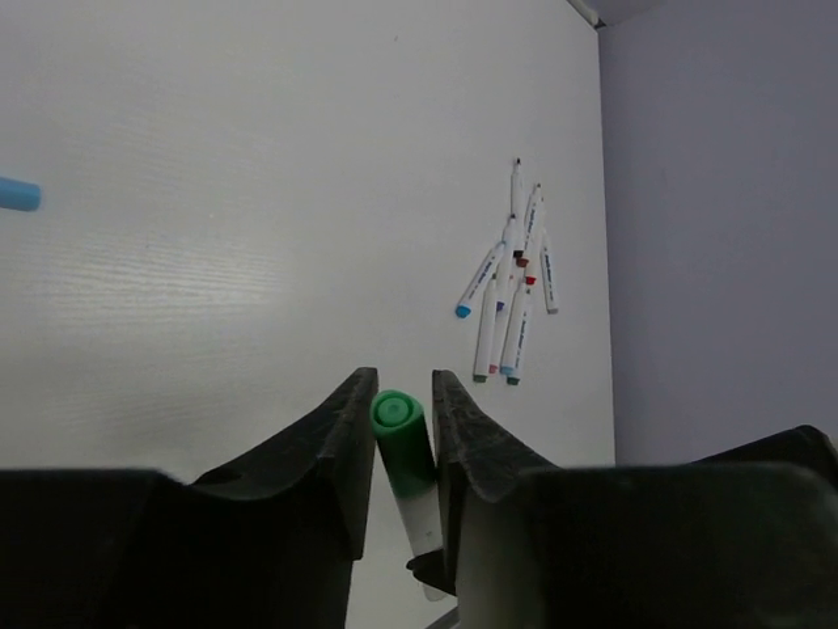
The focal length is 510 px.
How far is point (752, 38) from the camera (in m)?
0.68
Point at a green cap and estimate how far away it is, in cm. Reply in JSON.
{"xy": [397, 416], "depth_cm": 12.1}
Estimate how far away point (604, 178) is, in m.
0.82
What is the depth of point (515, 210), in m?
0.56
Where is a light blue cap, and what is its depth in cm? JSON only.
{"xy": [18, 195], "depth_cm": 22.6}
